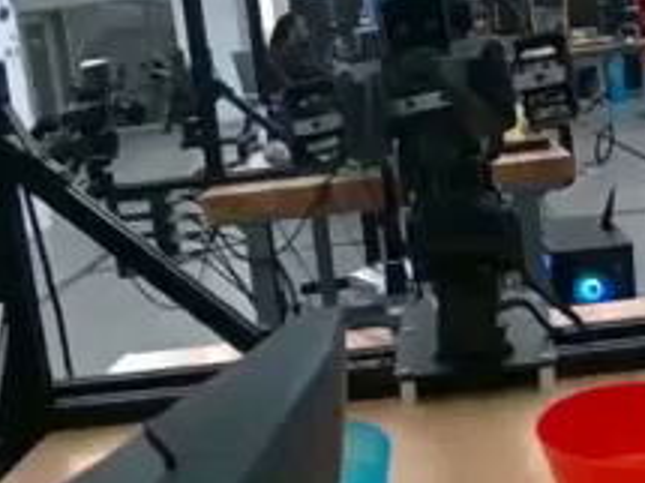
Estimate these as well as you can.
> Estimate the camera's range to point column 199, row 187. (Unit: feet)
7.0 ft
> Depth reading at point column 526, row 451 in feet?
2.1 ft
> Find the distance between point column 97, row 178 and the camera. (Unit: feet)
7.0 ft
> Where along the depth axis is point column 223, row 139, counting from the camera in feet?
7.8 ft
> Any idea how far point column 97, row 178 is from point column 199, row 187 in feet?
0.7 ft
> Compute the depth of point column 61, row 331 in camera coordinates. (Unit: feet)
2.9 ft
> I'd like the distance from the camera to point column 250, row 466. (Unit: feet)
0.2 ft
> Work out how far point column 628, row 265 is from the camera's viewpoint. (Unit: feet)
8.6 ft
